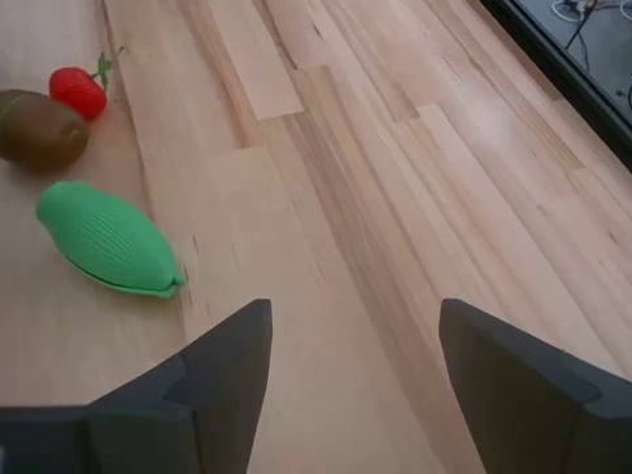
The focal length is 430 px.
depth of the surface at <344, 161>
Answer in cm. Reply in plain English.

In this image, the depth of the surface at <344, 161> is roughly 33.5 cm.

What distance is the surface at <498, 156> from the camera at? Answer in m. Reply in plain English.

From the lens, the surface at <498, 156> is about 0.357 m away.

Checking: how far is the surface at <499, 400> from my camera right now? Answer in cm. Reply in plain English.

The depth of the surface at <499, 400> is 7.8 cm.

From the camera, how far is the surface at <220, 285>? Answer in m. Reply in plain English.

The distance from the camera to the surface at <220, 285> is 0.273 m.

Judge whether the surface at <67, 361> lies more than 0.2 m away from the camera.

Yes.

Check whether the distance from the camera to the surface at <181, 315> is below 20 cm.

No.

